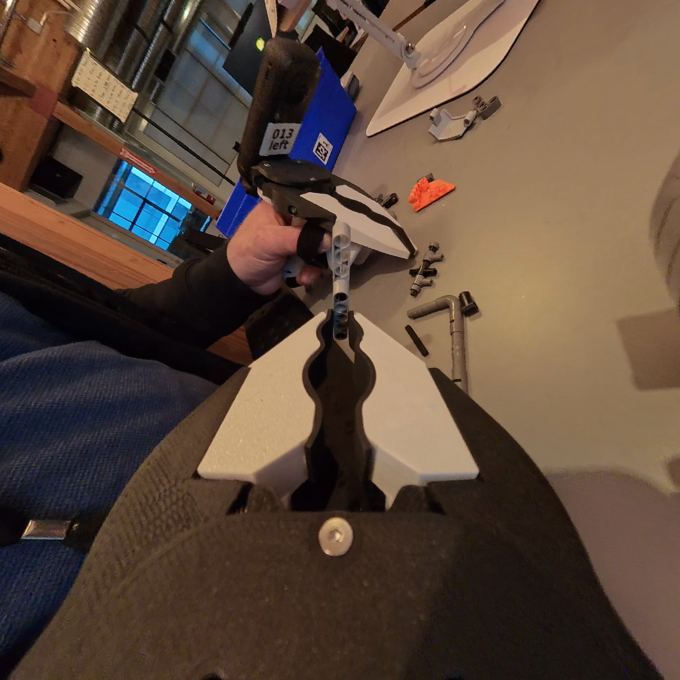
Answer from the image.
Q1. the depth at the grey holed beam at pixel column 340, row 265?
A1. 13 centimeters

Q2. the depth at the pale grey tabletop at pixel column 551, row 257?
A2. 16 centimeters

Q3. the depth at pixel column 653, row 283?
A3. 12 centimeters

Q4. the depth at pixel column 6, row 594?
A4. 13 centimeters

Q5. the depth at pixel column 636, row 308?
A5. 12 centimeters

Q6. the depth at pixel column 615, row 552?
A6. 10 centimeters

